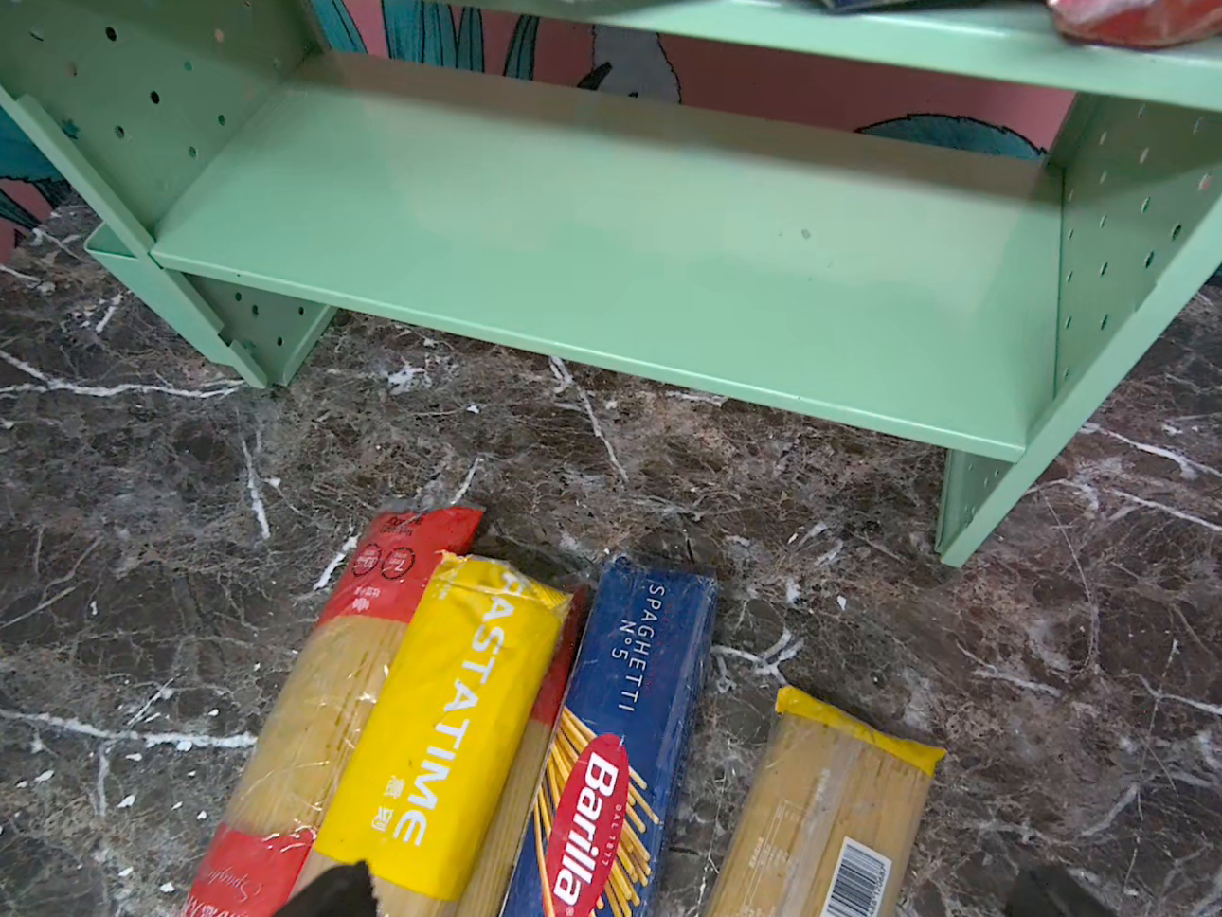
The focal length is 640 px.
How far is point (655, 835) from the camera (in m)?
0.31
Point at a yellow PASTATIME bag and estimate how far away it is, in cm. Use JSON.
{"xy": [406, 821], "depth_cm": 28.4}
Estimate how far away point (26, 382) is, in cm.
48.9
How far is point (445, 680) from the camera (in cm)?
31.2
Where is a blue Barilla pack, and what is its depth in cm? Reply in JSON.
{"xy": [584, 881], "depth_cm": 29.2}
